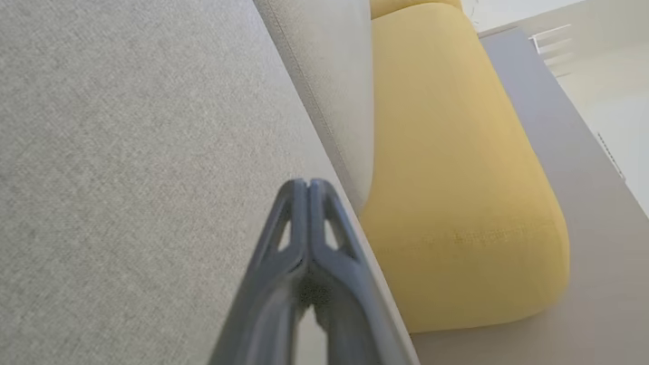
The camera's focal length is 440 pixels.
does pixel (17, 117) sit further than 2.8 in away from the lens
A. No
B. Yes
B.
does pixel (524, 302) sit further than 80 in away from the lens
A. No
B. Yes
A.
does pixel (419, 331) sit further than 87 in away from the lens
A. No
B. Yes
A.
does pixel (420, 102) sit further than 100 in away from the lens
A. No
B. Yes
A.
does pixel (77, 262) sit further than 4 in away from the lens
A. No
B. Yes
B.
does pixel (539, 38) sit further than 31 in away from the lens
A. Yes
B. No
A.
